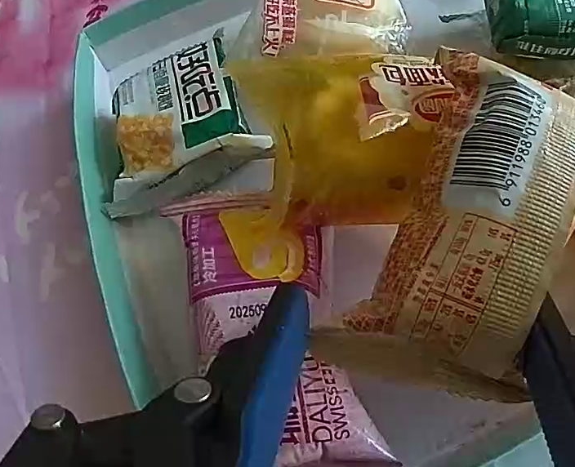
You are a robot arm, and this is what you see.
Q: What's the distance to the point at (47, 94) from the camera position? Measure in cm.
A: 24.9 cm
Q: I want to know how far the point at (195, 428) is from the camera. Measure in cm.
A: 7.9 cm
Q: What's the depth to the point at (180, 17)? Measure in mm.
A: 233 mm
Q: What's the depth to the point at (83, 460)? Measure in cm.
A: 7.8 cm
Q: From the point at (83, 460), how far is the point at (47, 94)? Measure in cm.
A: 22.6 cm
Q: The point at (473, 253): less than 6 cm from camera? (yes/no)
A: no
